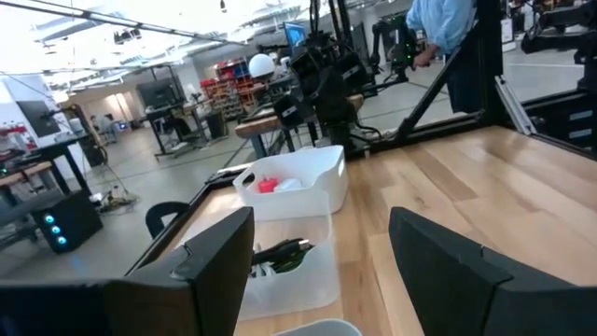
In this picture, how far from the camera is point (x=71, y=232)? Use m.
About 2.987 m
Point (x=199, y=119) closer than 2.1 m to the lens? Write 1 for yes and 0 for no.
0
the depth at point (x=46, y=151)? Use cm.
About 339.7 cm
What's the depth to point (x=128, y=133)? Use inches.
About 194.0 in
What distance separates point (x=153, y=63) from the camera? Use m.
About 4.604 m
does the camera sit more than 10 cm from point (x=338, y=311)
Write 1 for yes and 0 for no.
1
